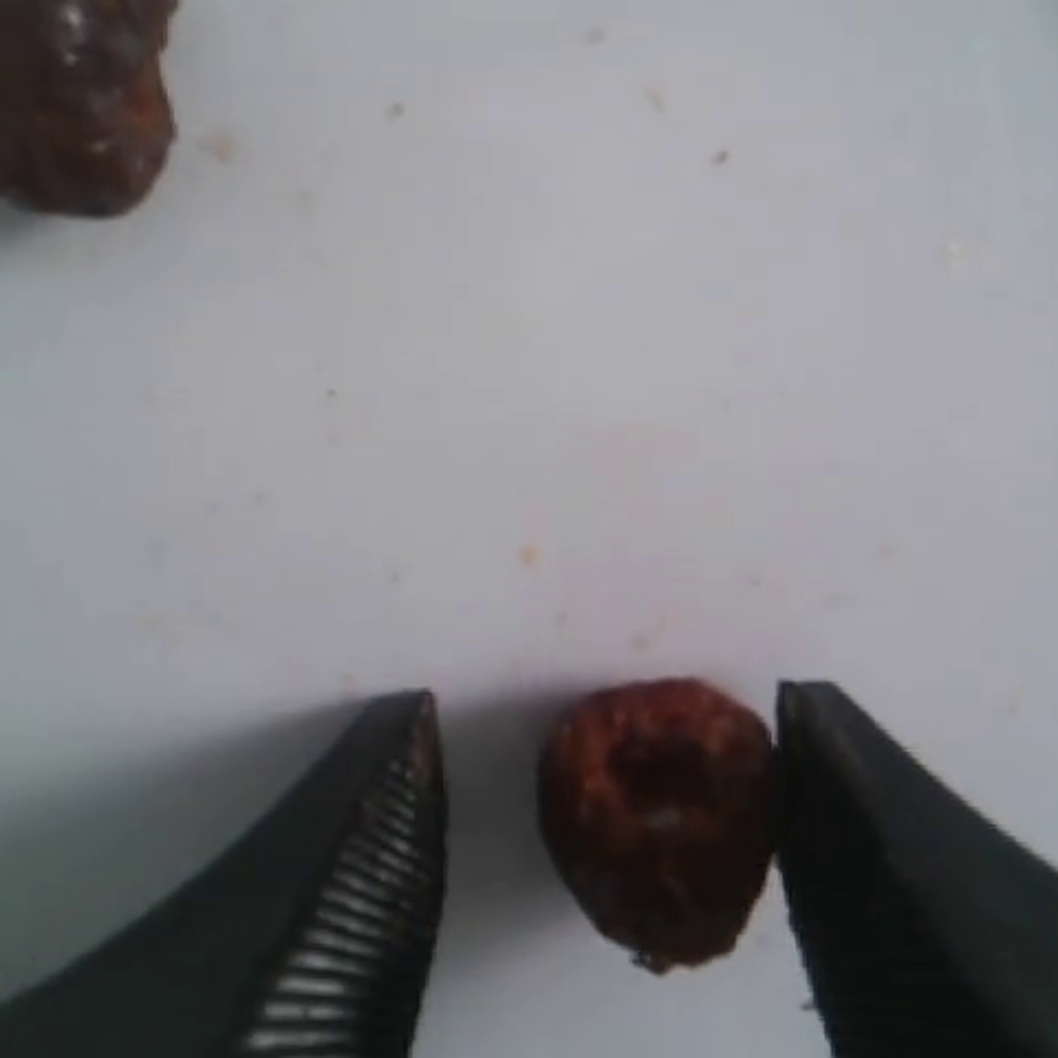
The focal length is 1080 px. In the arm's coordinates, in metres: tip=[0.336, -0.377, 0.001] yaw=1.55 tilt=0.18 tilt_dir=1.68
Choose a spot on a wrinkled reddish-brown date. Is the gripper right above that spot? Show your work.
Wrinkled reddish-brown date: at (660, 772)
Going straight down, the gripper lands at: (604, 768)
Error right in the image ~ 0.003 m
Error up in the image ~ 0.007 m
Image right, in the arm's axes = (cos(yaw), sin(yaw)) = (cos(1.55), sin(1.55)) = (0.021, 1.000)
Image up, in the arm's axes = (-sin(yaw), cos(yaw)) = (-1.000, 0.021)
Move = error right * image right + error up * image up = 0.003 * (0.021, 1.000) + 0.007 * (-1.000, 0.021) = (-0.007, 0.003) m
Goal = tip + move = (0.336, -0.377) + (-0.007, 0.003) = (0.329, -0.374) m
Length of the move = sqrt((-0.007)**2 + 0.003**2) = 0.008 m
Lined up (within 0.02 m)? 0.008 < 0.02, so yes
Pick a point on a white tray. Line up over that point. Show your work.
White tray: at (532, 351)
Going straight down, the gripper lands at: (604, 768)
Error right in the image ~ -0.006 m
Error up in the image ~ 0.045 m
Image right, in the arm's axes = (cos(yaw), sin(yaw)) = (cos(1.55), sin(1.55)) = (0.021, 1.000)
Image up, in the arm's axes = (-sin(yaw), cos(yaw)) = (-1.000, 0.021)
Move = error right * image right + error up * image up = -0.006 * (0.021, 1.000) + 0.045 * (-1.000, 0.021) = (-0.045, -0.005) m
Goal = tip + move = (0.336, -0.377) + (-0.045, -0.005) = (0.291, -0.382) m
Length of the move = sqrt((-0.045)**2 + (-0.005)**2) = 0.045 m
Lined up before moving (within 0.02 m)? 0.045 >= 0.02, so no
